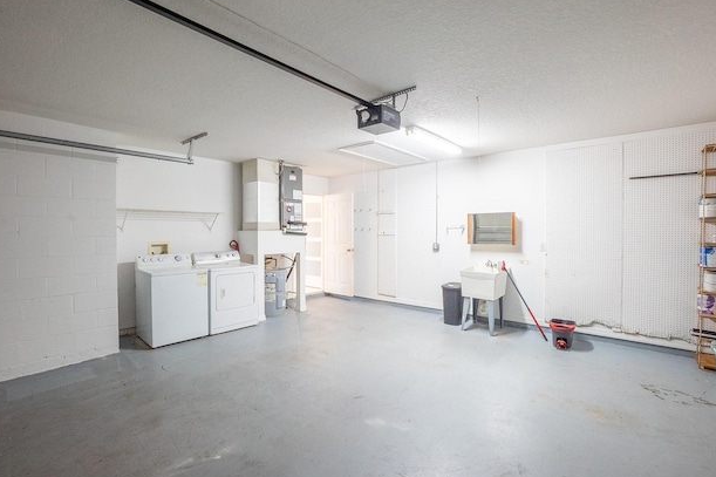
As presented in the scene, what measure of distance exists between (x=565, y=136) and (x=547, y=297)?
2111 mm

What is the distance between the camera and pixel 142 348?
3919 millimetres

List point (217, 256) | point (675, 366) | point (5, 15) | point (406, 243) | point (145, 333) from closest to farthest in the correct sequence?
point (5, 15), point (675, 366), point (145, 333), point (217, 256), point (406, 243)

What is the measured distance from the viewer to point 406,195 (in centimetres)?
583

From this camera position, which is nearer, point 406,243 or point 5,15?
point 5,15

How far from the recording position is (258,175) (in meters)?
5.07

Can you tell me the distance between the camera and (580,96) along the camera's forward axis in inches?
110

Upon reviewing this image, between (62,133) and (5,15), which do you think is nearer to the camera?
(5,15)

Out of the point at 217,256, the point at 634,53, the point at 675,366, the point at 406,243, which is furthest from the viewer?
the point at 406,243

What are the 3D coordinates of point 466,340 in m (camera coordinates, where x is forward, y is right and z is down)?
(4.17, 1.40, 1.31)

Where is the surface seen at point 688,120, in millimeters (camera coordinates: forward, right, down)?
(3360, 3439, -1232)

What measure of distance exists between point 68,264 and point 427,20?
162 inches

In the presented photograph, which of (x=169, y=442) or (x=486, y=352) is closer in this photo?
(x=169, y=442)

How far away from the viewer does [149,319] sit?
3.92m

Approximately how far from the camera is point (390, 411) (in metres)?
2.53

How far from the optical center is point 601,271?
160 inches

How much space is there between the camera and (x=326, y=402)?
2673mm

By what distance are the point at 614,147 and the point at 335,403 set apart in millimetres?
4317

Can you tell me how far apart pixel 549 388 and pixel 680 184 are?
279 cm

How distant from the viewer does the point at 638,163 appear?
3.82 metres

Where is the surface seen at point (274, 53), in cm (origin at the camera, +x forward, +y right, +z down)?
(213, -54, -121)

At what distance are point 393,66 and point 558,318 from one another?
3.94m

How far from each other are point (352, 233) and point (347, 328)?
2306mm
